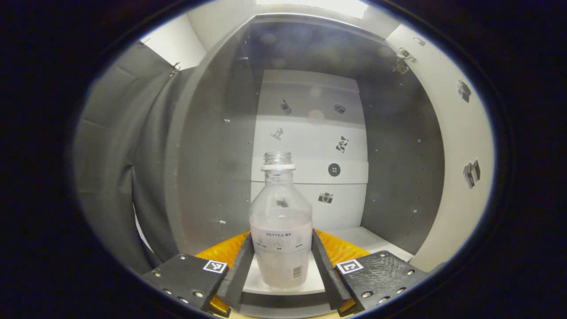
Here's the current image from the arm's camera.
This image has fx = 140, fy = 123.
### How far from the camera would you say point (278, 80) is?
462 mm.

### How far from the camera would you say point (197, 202) is?
136 mm.

### How far from the camera would you say point (322, 240) is?
113 mm.

### How far from the camera would you say point (304, 206) is?
123 mm.

### How far from the camera would you say point (175, 132) is?
102 mm.

